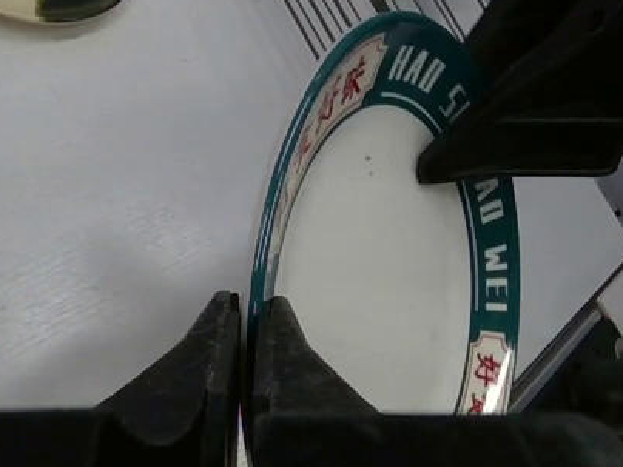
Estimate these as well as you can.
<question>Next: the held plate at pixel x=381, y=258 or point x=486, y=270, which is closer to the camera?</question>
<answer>The held plate at pixel x=381, y=258</answer>
